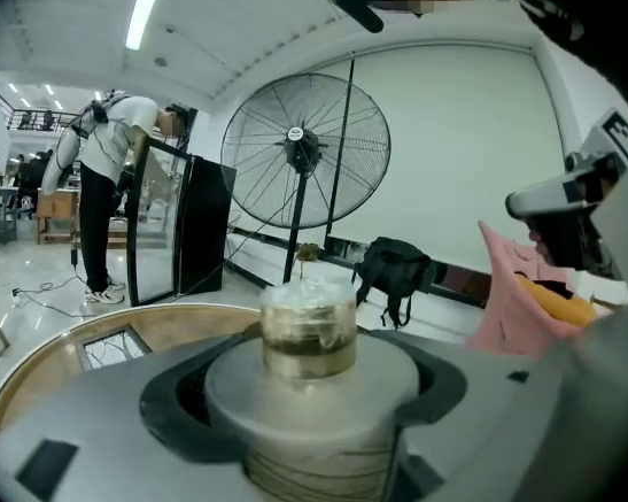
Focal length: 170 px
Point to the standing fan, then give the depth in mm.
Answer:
<304, 169>, 747 mm
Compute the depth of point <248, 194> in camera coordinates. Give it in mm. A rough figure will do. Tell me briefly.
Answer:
Around 748 mm.
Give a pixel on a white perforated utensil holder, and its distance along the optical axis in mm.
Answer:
I can't find the white perforated utensil holder in this picture.
